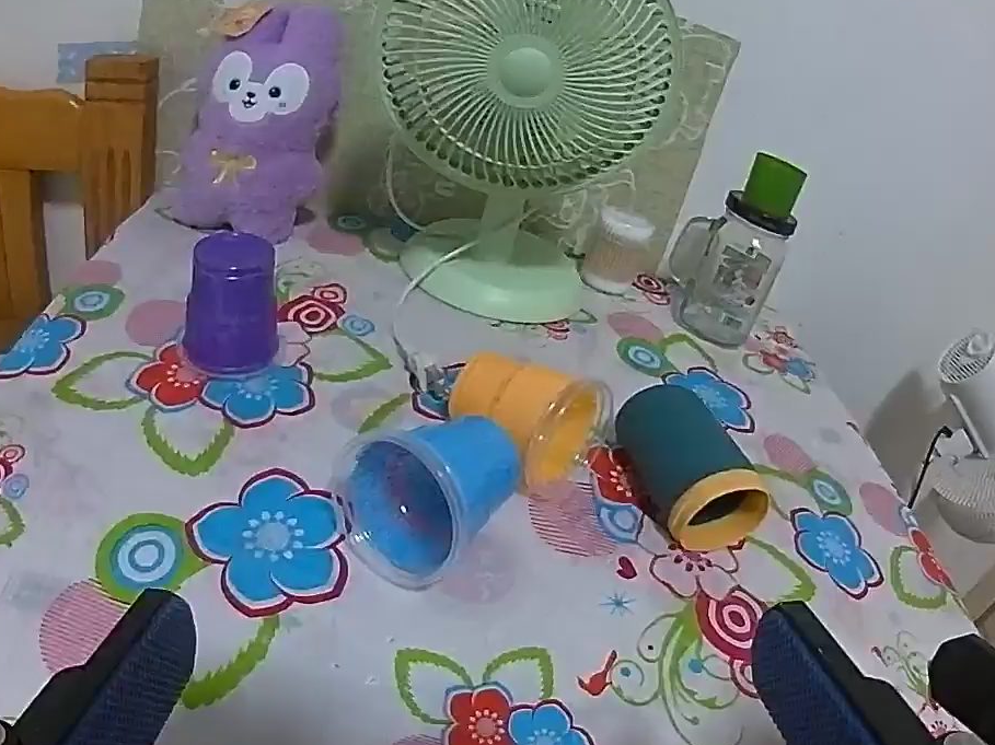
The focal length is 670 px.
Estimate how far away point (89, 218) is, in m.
0.607
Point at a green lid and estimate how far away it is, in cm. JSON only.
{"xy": [774, 184], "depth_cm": 54.9}
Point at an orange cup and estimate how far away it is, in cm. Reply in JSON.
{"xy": [555, 416], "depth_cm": 36.8}
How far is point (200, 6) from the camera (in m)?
0.538
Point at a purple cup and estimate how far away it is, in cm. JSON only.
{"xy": [232, 313], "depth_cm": 40.0}
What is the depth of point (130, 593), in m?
0.283
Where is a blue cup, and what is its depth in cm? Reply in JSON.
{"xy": [434, 461], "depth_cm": 30.1}
